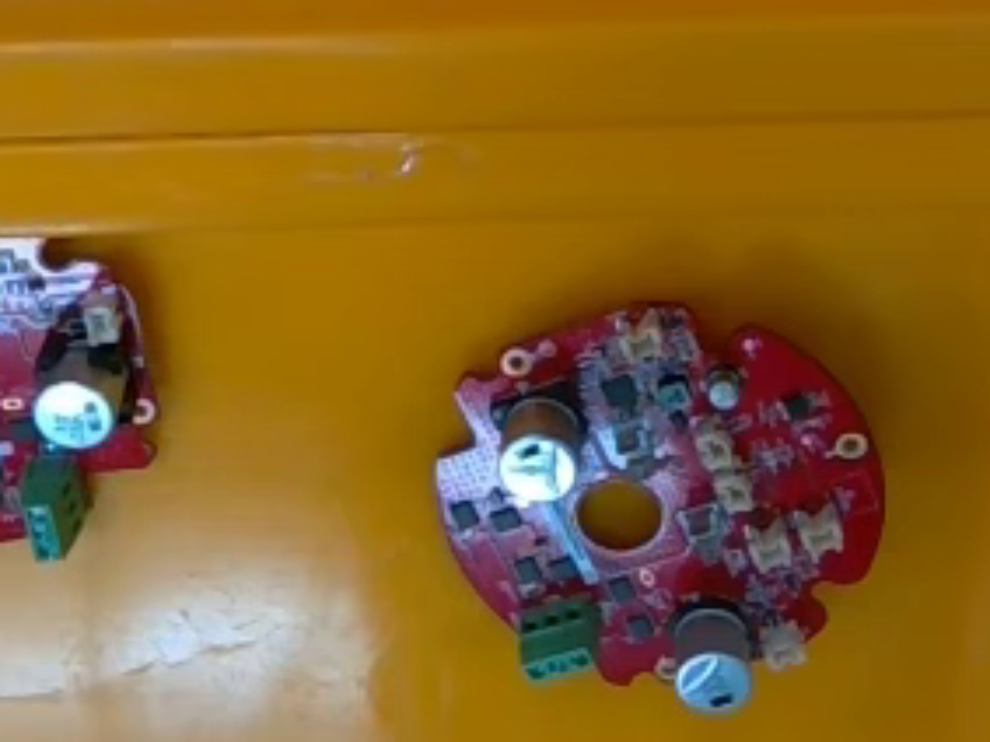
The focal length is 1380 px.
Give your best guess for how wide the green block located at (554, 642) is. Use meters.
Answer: roughly 0.02 metres
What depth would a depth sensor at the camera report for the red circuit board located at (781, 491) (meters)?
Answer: roughly 0.28 metres
